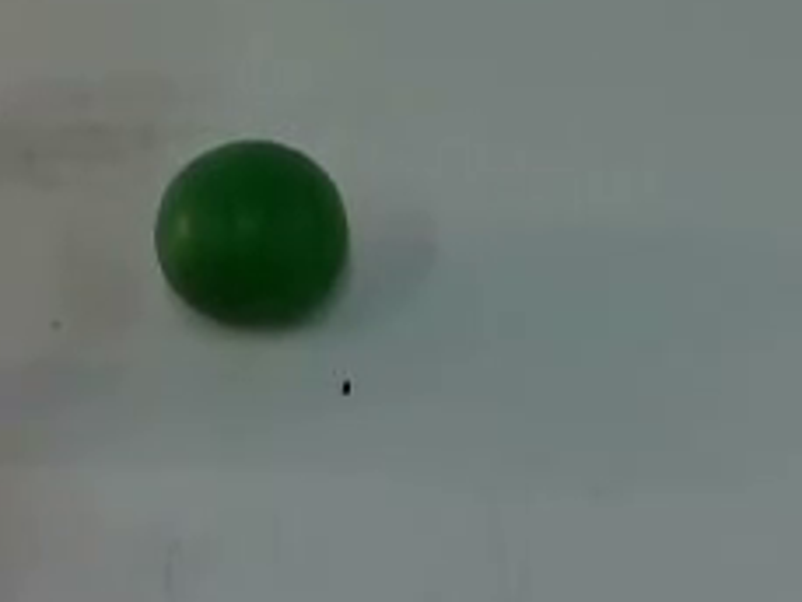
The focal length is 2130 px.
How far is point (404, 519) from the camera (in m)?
0.463
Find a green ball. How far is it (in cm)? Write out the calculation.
Position in the image: (253, 236)
Edge pixels: (155, 234), (348, 234)
Span in the image = 348 − 155 = 193 px
True span ≈ 4.3 cm
Distance from the camera = focal length × true span / span in the image = 2130 × 4.3 / 193 = 47.5 cm
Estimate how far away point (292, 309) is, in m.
0.487
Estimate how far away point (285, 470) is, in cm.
47.1
